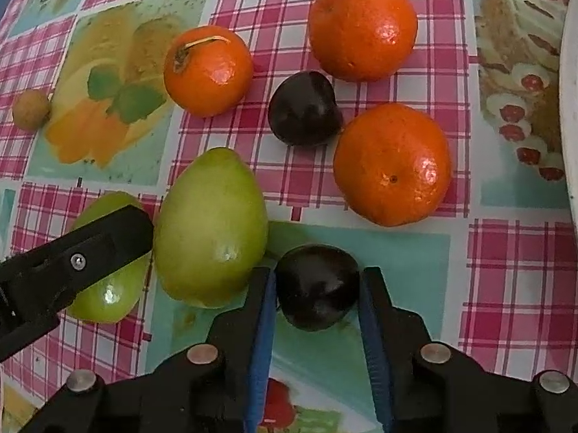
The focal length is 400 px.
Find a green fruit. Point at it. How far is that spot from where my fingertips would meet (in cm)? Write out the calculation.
Where the fingertips would meet: pixel (315, 287), depth: about 12.9 cm
Green fruit: pixel (211, 224), depth: about 11.9 cm
Forward = object depth - fingertip depth = 11.9 - 12.9 = -1.0 cm
Right of the fingertips: about -3.2 cm
Down from the fingertips: about -2.2 cm
Distance = sqrt(forward^2 + right^2 + down^2) = sqrt((-1.0)^2 + (-3.2)^2 + (-2.2)^2) = 4.0 cm
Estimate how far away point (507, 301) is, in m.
0.113
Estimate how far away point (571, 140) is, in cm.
9.1
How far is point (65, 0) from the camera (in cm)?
24.5
